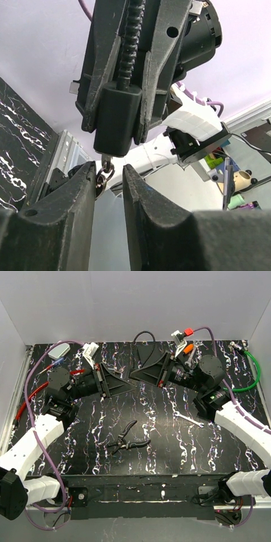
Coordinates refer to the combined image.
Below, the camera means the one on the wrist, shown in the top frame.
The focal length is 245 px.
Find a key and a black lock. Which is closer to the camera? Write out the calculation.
Key: pixel (105, 165), depth ≈ 13.5 cm
Black lock: pixel (119, 121), depth ≈ 11.5 cm
Comparison: 11.5 < 13.5
Answer: black lock
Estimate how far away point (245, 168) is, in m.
3.072
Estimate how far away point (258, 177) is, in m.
2.911
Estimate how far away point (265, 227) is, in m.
0.032
